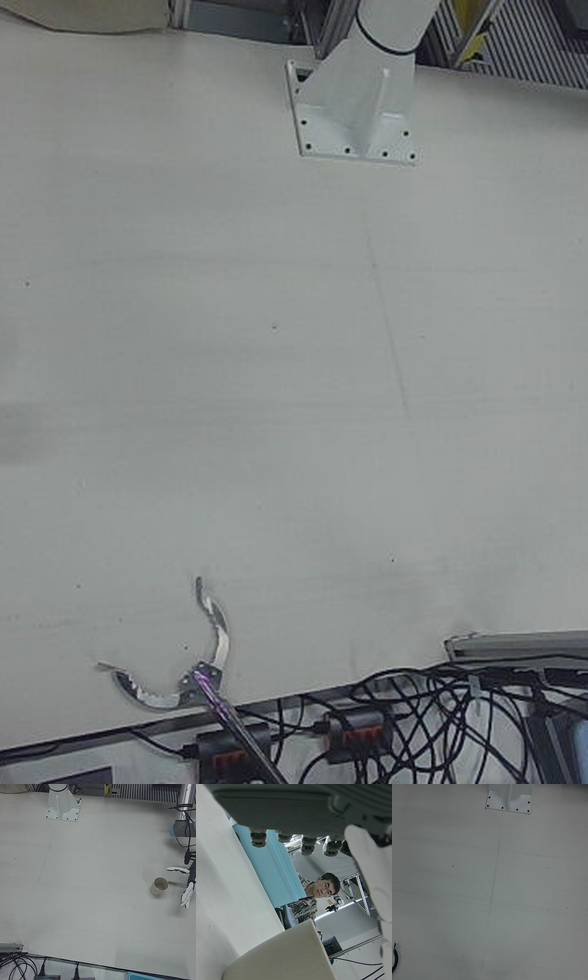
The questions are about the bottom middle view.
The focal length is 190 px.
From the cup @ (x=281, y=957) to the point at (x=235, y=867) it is two hundred seventy-six millimetres.
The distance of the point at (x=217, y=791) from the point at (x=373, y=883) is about seventy-three millimetres.
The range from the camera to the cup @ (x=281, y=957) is one hundred seventy-six millimetres.
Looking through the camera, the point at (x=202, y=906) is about two hundred eleven millimetres away.
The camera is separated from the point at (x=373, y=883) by seventy-seven millimetres.
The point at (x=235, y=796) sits seventy-five millimetres from the camera.
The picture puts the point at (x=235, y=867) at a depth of four hundred five millimetres.
